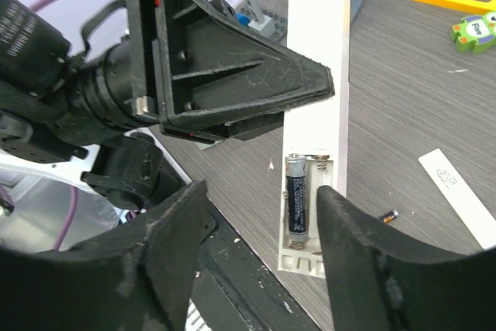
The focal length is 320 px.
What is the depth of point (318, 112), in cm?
15.7
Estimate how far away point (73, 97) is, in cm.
21.3
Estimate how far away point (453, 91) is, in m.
0.43
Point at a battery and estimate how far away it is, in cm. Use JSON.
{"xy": [293, 161], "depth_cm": 15.5}
